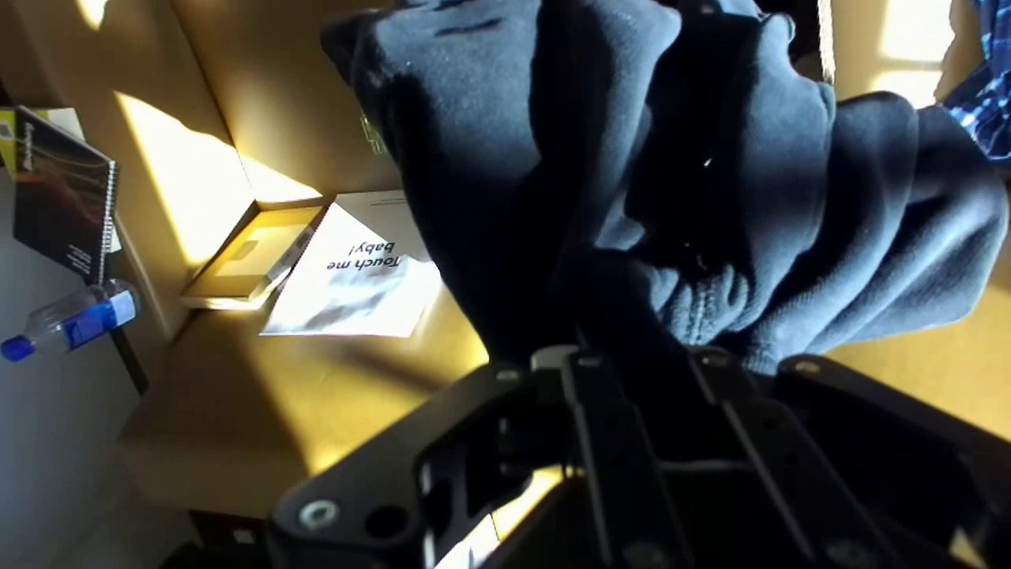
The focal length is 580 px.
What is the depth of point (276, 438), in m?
0.731
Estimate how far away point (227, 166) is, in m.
1.078
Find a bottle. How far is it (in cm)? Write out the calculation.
Position in the image: (65, 325)
Edge pixels: (58, 300), (79, 346)
Size in the image = √((79 − 58)² + (346 − 300)²) = 51 px
Physical size ≈ 7.5 cm
Distance = focal length × physical size / size in the image = 580 × 7.5 / 51 = 85.3 cm
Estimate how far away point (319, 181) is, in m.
1.012
